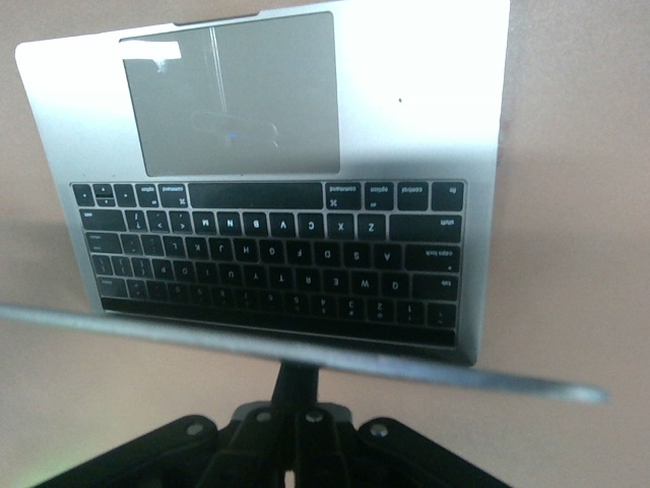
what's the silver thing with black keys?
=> an open laptop
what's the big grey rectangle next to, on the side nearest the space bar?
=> It's next to the black keys, on the same silver panel.
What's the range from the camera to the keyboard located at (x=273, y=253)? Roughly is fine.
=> 258 millimeters.
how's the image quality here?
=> a bit soft, with bright glare at the top
